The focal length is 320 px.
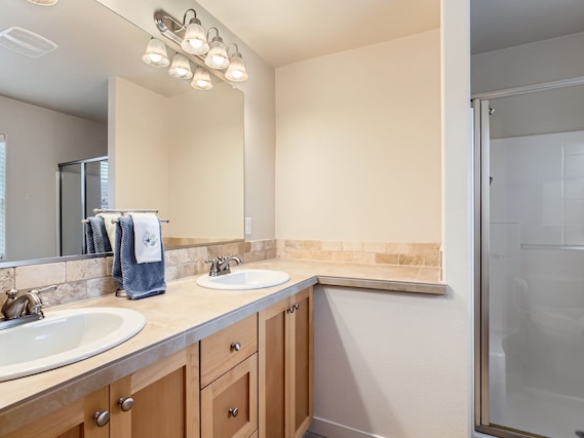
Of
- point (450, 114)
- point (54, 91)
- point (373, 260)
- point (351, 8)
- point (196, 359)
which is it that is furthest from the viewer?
point (373, 260)

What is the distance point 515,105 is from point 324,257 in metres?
1.76

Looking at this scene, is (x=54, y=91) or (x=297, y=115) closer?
(x=54, y=91)

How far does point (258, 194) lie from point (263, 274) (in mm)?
651

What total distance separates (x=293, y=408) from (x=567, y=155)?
245 centimetres

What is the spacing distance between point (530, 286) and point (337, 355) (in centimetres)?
165

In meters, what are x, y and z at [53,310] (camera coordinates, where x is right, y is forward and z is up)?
(-0.77, 1.01, -0.30)

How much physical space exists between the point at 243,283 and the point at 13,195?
110cm

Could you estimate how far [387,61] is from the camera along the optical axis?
212 centimetres

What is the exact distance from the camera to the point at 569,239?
229cm

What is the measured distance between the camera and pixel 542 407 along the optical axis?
6.75 ft

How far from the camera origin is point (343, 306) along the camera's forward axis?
1680 millimetres

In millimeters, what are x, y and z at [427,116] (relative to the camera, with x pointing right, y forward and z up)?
(832, 2010, 632)

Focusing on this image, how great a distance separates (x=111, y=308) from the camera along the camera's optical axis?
40.9 inches

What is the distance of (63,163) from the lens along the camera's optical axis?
1.13 metres

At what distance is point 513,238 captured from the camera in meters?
2.43

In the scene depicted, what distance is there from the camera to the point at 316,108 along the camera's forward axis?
2318mm

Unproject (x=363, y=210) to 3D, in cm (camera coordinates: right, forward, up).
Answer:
(48, 217, 5)

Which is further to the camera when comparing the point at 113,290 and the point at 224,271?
the point at 224,271

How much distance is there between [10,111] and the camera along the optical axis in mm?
1004

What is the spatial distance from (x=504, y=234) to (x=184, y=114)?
238 cm

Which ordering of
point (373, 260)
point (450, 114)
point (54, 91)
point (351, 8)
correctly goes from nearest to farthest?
point (54, 91)
point (450, 114)
point (351, 8)
point (373, 260)

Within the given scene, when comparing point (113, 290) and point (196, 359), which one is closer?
point (196, 359)
